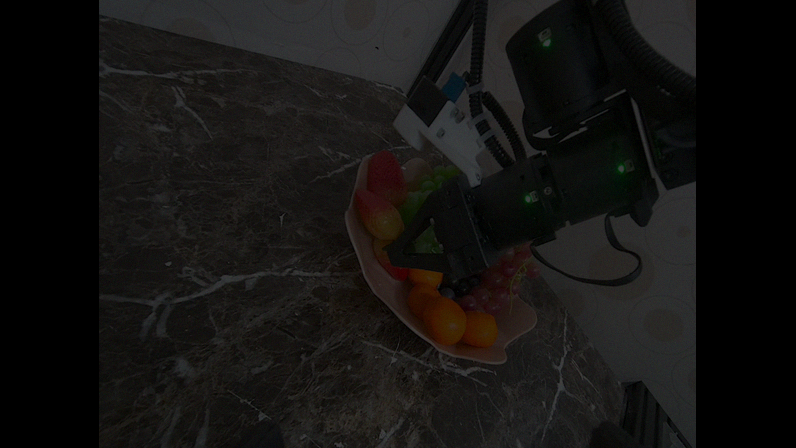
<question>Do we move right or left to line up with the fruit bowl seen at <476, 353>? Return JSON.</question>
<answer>{"result": "right"}</answer>
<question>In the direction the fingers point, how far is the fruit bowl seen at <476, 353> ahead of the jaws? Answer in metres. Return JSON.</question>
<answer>{"result_m": 0.164}</answer>
